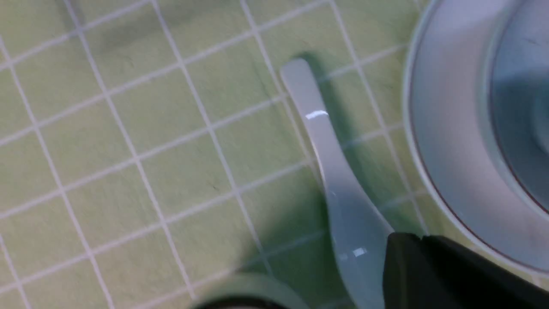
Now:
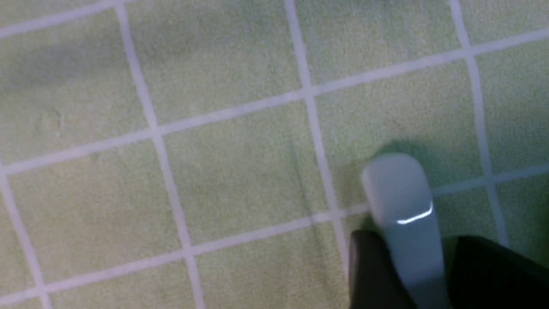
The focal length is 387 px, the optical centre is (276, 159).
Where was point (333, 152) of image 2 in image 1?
[274, 61]
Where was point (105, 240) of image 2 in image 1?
[165, 125]
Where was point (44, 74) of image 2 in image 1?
[122, 44]
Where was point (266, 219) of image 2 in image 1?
[245, 101]
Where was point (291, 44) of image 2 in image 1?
[243, 10]
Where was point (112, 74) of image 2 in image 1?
[156, 39]
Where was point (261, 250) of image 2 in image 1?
[245, 118]
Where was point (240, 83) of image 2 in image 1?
[221, 33]
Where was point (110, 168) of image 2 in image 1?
[162, 87]
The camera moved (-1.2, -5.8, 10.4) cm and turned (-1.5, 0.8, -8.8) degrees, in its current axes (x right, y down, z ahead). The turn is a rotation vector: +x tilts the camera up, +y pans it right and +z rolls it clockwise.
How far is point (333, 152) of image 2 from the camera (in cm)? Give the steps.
Same point in image 1: (274, 61)
Lens distortion: small
Corrected for the turn = (274, 61) rotated by (1.5, -0.8, 8.8) degrees = (284, 51)
Disparity in y = 51 - 152 = -101 px
Pixels from centre = 51 - 159 = -108 px
Depth = (focal length * move down - pixels from centre * move ahead) / disparity = (387 * (-5.8) - (-108) * 10.4) / (-101) = (-2244.6 - (-1123.2)) / (-101) = -1121.4 / (-101) = 11.1 cm
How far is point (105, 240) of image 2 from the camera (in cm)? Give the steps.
Same point in image 1: (165, 125)
Lens distortion: small
Corrected for the turn = (165, 125) rotated by (1.5, -0.8, 8.8) degrees = (166, 98)
Disparity in y = 98 - 240 = -142 px
Pixels from centre = 98 - 159 = -61 px
Depth = (focal length * move down - pixels from centre * move ahead) / disparity = (387 * (-5.8) - (-61) * 10.4) / (-142) = (-2244.6 - (-634.4)) / (-142) = -1610.2 / (-142) = 11.3 cm
